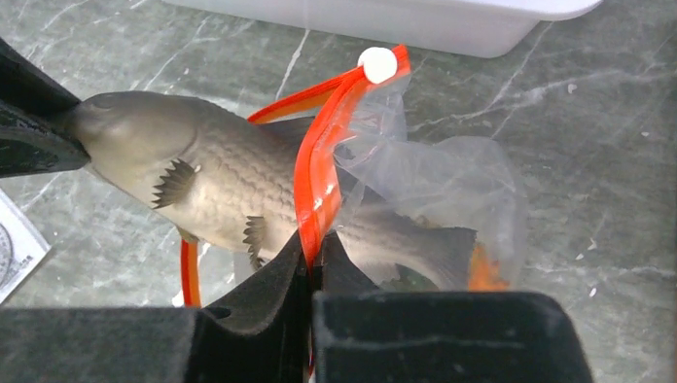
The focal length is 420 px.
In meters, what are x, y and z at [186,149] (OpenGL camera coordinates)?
(-0.058, 0.016, -0.159)

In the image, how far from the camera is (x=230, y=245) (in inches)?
6.69

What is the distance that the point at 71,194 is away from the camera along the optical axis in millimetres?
422

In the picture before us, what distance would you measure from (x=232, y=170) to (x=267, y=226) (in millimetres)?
26

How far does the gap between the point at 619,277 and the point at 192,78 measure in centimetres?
44.4

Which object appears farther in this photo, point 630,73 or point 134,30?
point 134,30

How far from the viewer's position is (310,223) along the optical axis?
118 mm

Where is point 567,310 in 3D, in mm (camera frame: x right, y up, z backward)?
(200, -104, -371)

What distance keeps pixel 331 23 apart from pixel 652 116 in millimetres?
309

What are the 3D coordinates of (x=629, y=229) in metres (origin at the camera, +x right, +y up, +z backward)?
(0.259, -0.034, -0.376)

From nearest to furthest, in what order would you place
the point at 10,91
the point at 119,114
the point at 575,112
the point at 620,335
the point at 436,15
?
the point at 10,91, the point at 119,114, the point at 436,15, the point at 620,335, the point at 575,112

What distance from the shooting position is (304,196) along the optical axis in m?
0.120

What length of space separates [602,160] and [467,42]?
166mm

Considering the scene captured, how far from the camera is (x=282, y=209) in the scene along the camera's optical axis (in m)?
0.167

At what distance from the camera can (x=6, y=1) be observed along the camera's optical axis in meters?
0.460

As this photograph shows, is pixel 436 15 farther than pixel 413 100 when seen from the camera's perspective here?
No

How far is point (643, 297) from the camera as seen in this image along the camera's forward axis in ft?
1.205

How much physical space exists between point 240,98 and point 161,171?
28.4 cm

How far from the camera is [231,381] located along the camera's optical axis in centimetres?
4.7

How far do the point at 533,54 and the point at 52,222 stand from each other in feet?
1.657

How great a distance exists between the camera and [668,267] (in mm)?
369

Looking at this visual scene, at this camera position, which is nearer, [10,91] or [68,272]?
[10,91]

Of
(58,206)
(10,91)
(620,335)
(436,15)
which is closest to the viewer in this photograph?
(10,91)
